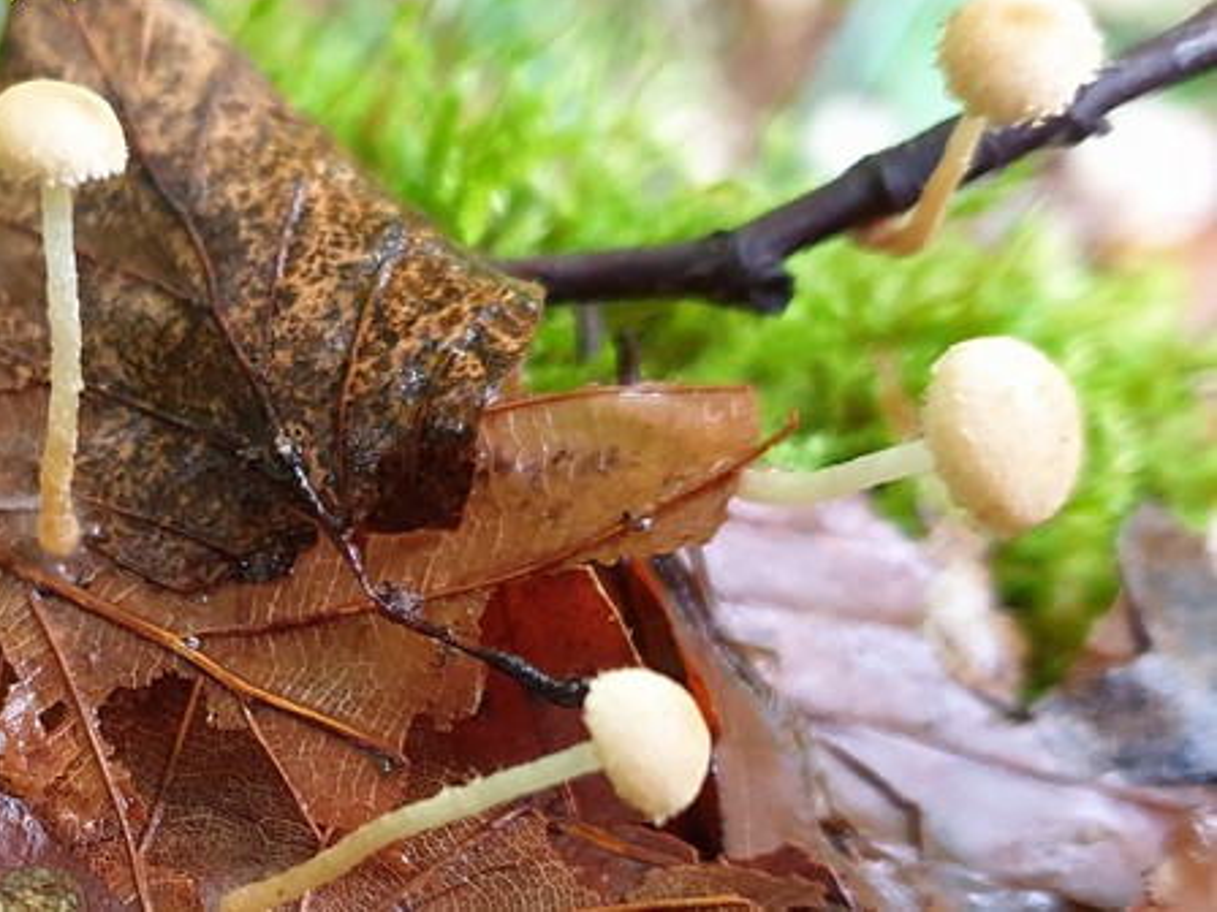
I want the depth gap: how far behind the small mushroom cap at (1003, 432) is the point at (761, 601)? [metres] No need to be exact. 0.03
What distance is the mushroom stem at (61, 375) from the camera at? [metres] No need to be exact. 0.11
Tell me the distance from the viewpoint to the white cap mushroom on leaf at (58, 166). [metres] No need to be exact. 0.10
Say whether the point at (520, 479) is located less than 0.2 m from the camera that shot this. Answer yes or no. yes
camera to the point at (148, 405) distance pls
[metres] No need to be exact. 0.11
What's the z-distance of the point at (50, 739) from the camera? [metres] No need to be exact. 0.11
